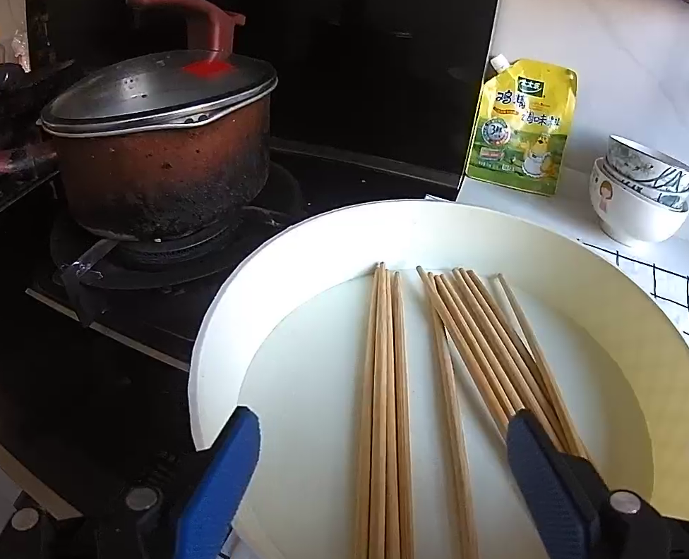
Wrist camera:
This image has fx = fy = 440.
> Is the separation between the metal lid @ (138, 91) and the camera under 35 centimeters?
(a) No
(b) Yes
b
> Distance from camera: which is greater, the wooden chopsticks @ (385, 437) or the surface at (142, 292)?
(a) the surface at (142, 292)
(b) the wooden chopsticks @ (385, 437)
a
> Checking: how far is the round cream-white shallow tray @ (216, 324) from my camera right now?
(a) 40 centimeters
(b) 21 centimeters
b
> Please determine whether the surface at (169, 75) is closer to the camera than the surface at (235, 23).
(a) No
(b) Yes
b
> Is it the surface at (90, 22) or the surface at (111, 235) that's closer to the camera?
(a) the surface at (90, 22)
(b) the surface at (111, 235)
b
